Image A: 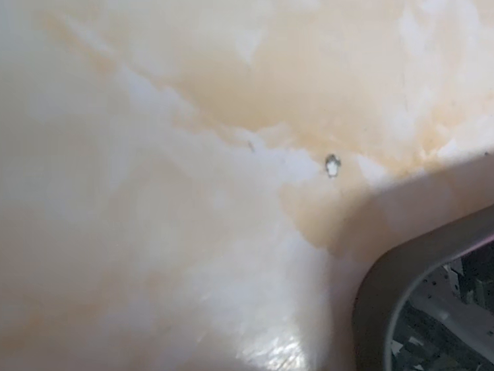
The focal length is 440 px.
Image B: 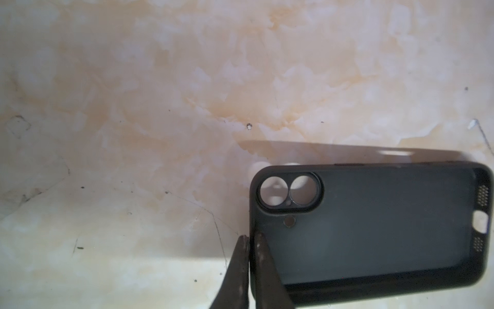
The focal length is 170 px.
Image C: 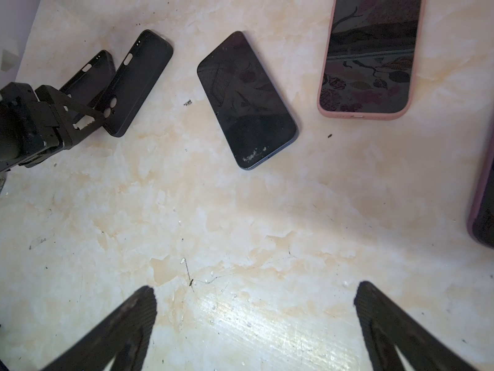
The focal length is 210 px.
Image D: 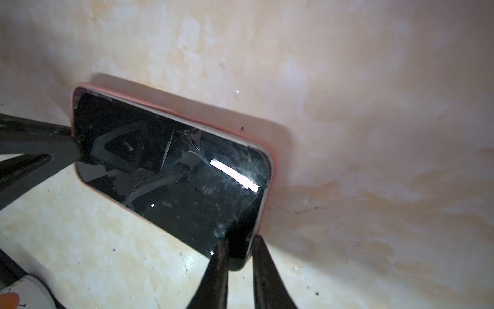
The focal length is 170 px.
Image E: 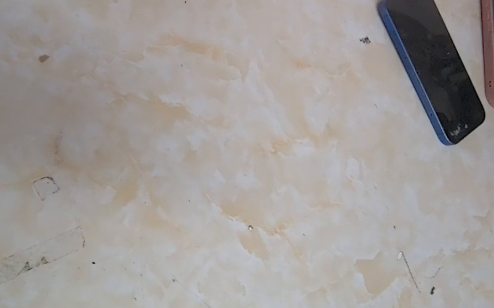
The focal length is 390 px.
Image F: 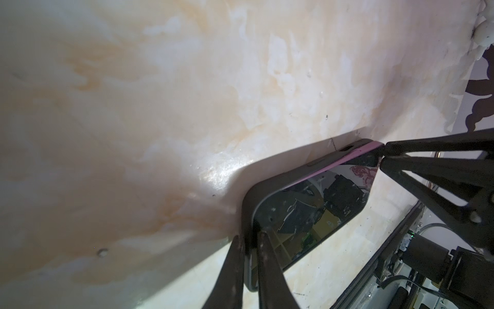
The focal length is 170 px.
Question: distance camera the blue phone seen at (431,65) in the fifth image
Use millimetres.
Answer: Approx. 406mm

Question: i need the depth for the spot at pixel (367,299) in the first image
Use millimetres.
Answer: Approx. 80mm

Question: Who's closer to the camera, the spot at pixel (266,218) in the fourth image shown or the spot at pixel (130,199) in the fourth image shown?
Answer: The spot at pixel (266,218) in the fourth image shown

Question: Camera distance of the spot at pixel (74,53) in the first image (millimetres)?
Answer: Approx. 63mm

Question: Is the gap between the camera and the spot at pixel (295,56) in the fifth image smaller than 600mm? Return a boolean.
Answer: True

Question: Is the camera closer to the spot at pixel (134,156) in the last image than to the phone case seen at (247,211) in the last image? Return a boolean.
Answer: True

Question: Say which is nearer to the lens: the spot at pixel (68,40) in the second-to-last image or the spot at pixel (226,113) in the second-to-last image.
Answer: The spot at pixel (68,40) in the second-to-last image

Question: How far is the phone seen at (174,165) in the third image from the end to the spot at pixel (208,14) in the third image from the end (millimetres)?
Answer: Approx. 82mm

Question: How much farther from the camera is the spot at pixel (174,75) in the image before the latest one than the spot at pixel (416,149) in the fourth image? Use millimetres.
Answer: 199mm

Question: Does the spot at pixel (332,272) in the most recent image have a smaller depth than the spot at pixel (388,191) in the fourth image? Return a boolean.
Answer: False

